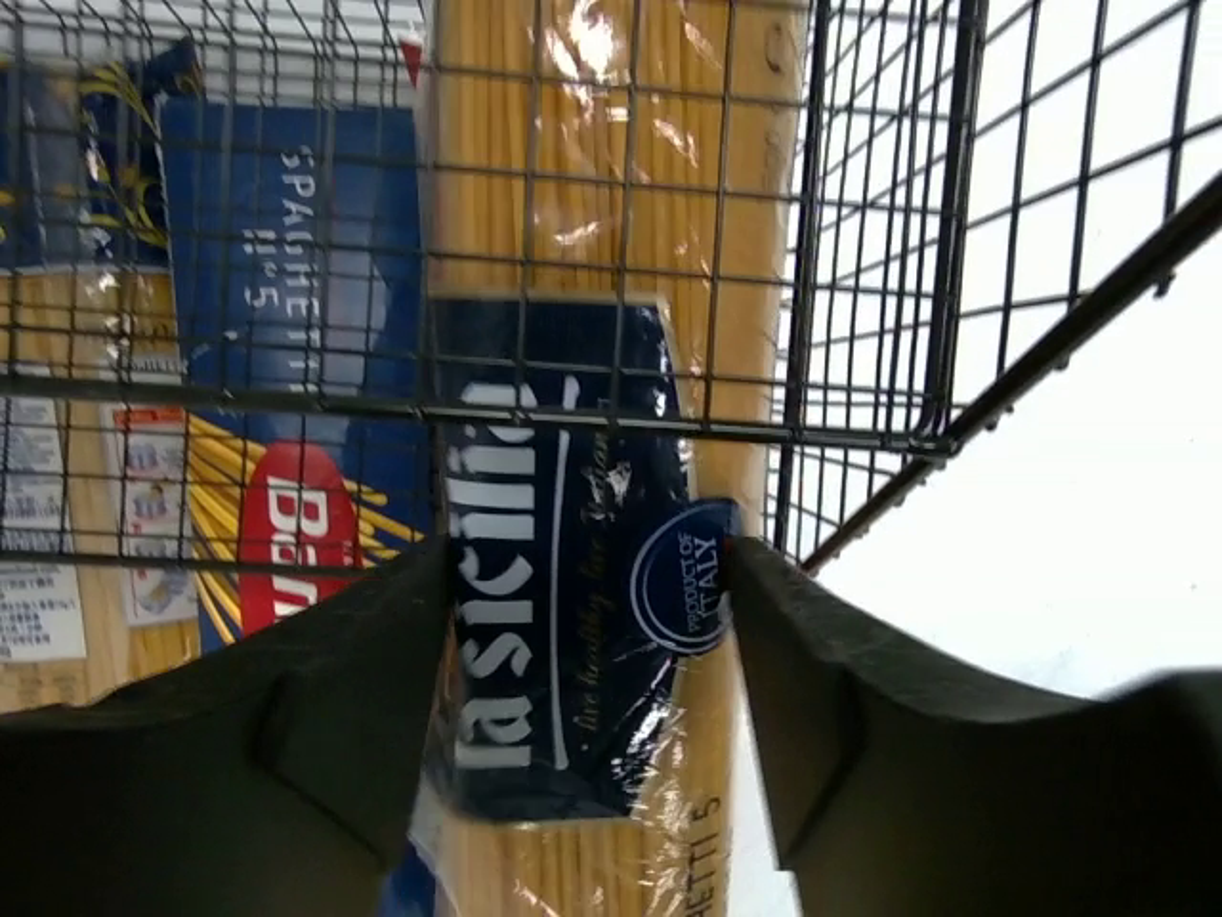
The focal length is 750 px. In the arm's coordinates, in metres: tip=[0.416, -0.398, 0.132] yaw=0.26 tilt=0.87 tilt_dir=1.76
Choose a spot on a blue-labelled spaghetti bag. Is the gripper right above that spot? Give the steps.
Blue-labelled spaghetti bag: at (587, 574)
Spot straight below the gripper: (586, 550)
Offset right in the picture ~ 0.000 m
Offset up in the picture ~ -0.004 m
Picture right, in the arm's axes = (cos(yaw), sin(yaw)) = (cos(0.26), sin(0.26)) = (0.966, 0.257)
Picture up, in the arm's axes = (-sin(yaw), cos(yaw)) = (-0.257, 0.966)
Move = offset right * picture right + offset up * picture up = 0.000 * (0.966, 0.257) + (-0.004) * (-0.257, 0.966) = (0.001, -0.004) m
Target = tip + move = (0.416, -0.398) + (0.001, -0.004) = (0.417, -0.402) m
Length of the move = sqrt(0.001**2 + (-0.004)**2) = 0.004 m
Lined up (within 0.02 m)? 0.004 < 0.02, so yes
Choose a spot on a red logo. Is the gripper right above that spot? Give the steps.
Red logo: at (298, 516)
Spot straight below the gripper: (586, 550)
Offset right in the picture ~ -0.076 m
Offset up in the picture ~ 0.004 m
Picture right, in the arm's axes = (cos(yaw), sin(yaw)) = (cos(0.26), sin(0.26)) = (0.966, 0.257)
Picture up, in the arm's axes = (-sin(yaw), cos(yaw)) = (-0.257, 0.966)
Move = offset right * picture right + offset up * picture up = -0.076 * (0.966, 0.257) + 0.004 * (-0.257, 0.966) = (-0.074, -0.016) m
Target = tip + move = (0.416, -0.398) + (-0.074, -0.016) = (0.342, -0.414) m
Length of the move = sqrt((-0.074)**2 + (-0.016)**2) = 0.076 m
Lined up (within 0.02 m)? 0.076 >= 0.02, so no
